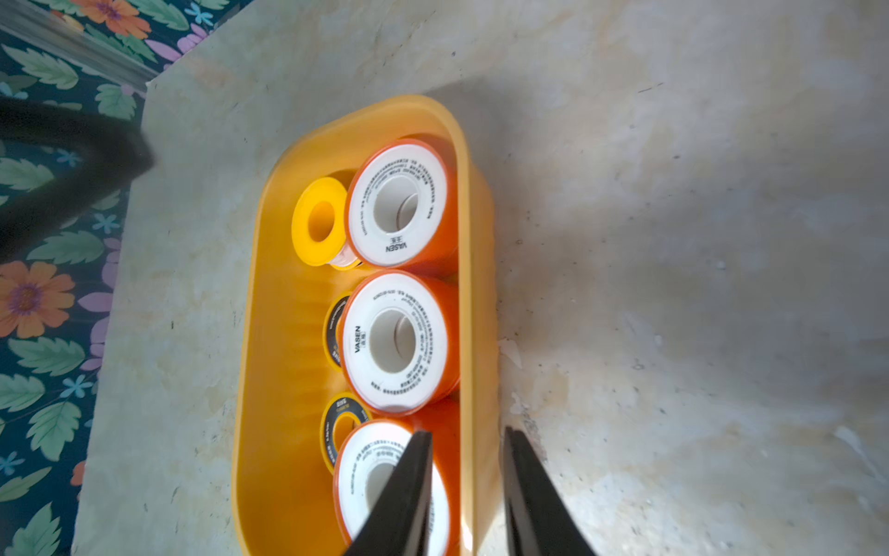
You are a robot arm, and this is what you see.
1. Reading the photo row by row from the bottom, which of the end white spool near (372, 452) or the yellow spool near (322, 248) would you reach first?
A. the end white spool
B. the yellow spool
A
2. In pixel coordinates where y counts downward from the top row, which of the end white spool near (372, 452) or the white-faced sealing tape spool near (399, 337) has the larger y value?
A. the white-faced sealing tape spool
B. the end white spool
B
